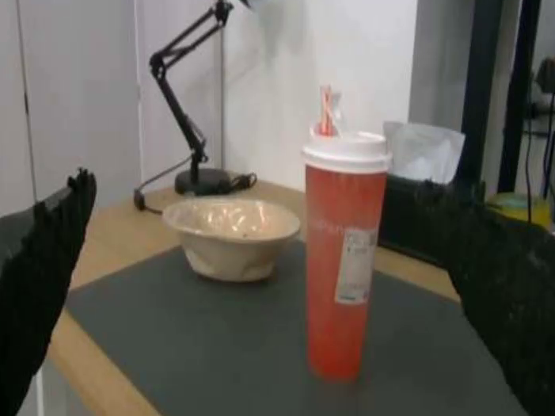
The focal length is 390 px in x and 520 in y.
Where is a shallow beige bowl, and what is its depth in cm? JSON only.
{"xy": [237, 222], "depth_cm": 65.4}
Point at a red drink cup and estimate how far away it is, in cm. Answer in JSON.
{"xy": [347, 165], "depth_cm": 35.2}
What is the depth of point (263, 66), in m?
1.044
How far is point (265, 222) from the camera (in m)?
0.631
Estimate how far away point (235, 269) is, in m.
0.555
